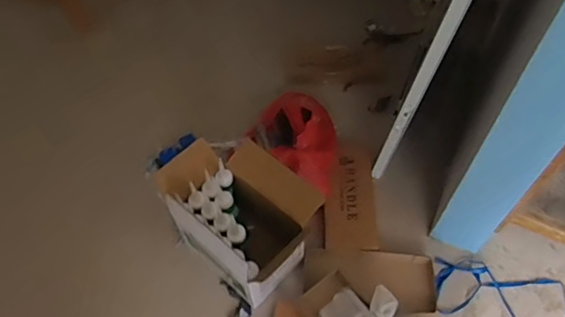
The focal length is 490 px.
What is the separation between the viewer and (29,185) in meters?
1.43

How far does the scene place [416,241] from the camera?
150.3 centimetres

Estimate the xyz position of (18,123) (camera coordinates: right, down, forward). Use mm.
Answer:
(-781, -104, 1461)

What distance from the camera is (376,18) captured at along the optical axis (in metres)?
2.15

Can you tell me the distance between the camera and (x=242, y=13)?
101.21 inches

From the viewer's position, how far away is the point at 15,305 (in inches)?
53.52

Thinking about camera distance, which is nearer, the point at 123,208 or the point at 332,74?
the point at 123,208

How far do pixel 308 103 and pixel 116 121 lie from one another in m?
0.63

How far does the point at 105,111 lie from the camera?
1.59 meters

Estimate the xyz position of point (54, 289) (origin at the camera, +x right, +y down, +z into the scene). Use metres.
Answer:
(-0.650, 0.374, 1.411)

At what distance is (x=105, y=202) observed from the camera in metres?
1.51

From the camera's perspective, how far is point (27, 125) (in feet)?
4.82

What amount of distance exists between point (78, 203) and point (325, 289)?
0.78 meters

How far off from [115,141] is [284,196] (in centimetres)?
60.8

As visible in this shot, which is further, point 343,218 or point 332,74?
point 332,74

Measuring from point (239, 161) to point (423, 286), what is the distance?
639 mm

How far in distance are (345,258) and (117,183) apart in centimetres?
73.6

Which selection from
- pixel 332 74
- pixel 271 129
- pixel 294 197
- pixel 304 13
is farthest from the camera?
pixel 304 13

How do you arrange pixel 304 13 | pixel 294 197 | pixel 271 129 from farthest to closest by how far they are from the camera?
pixel 304 13 > pixel 271 129 > pixel 294 197

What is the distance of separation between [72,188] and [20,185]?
13.6cm

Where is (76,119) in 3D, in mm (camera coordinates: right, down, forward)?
(-640, -121, 1538)

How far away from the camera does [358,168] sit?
5.355 ft

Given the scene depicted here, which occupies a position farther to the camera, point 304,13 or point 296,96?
point 304,13
